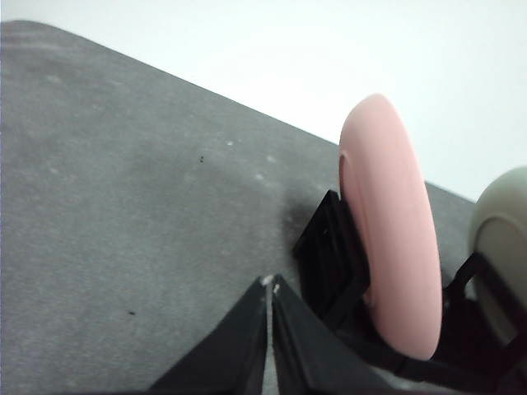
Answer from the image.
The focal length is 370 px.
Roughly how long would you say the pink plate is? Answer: Best guess, 6.9 in.
